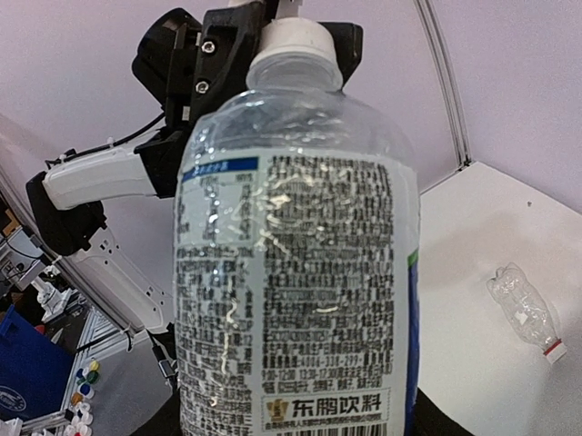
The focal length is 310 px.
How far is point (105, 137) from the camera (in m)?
0.534
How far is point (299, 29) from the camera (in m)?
0.088
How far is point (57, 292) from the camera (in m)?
1.054
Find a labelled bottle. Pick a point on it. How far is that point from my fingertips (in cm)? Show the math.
Where the fingertips would meet: at (296, 376), depth ≈ 9.3 cm
Labelled bottle: at (293, 273), depth ≈ 5.5 cm
Forward = object depth - fingertip depth = 5.5 - 9.3 = -3.8 cm
Right of the fingertips ≈ -0.1 cm
Down from the fingertips ≈ -4.2 cm
Distance = √(forward² + right² + down²) = √((-3.8)² + (-0.1)² + (-4.2)²) = 5.7 cm
